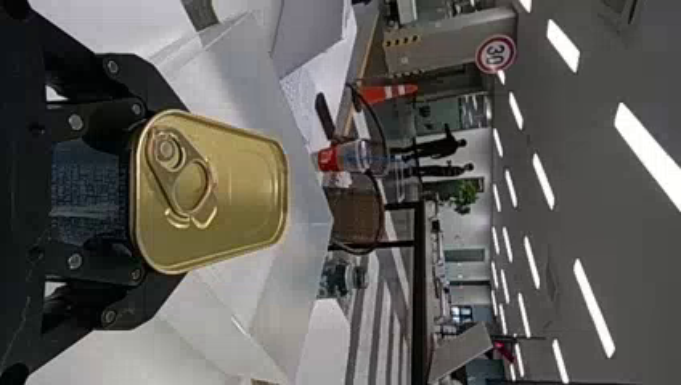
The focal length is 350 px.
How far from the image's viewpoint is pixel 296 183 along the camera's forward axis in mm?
516

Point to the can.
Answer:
[216,193]

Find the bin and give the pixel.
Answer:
(265, 305)
